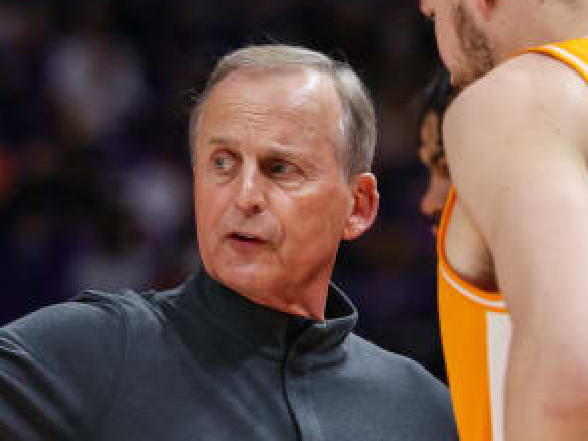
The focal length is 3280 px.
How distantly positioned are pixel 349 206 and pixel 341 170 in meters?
0.11

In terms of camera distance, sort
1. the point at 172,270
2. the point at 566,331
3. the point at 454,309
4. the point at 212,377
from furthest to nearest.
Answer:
the point at 172,270 → the point at 212,377 → the point at 454,309 → the point at 566,331

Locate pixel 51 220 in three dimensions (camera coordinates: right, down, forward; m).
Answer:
(-1.70, 0.00, 23.03)

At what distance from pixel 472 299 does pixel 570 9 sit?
541 millimetres

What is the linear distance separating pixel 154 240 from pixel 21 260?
1814mm

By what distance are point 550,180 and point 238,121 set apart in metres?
2.14

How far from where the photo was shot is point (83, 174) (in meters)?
24.0

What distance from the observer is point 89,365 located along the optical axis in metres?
6.56

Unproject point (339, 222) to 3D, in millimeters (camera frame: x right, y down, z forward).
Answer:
(101, 4, 7325)

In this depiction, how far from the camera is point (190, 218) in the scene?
24709 mm

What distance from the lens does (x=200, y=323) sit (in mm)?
7008

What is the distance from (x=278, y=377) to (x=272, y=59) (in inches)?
31.3

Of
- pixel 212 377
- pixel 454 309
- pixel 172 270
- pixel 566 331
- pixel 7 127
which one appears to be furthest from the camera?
pixel 7 127

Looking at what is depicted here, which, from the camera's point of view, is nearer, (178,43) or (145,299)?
(145,299)

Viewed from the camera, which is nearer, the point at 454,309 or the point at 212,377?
the point at 454,309

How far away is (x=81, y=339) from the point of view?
21.7 ft

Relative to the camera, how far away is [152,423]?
6.57m

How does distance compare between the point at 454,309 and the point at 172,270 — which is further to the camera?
the point at 172,270

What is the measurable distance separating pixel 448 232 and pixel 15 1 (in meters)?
24.8

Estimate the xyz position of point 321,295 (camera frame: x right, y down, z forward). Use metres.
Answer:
(0.06, 0.17, 7.43)

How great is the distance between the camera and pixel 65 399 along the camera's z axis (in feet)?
21.1

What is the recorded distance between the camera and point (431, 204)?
9183mm

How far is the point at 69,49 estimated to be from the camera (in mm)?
27811
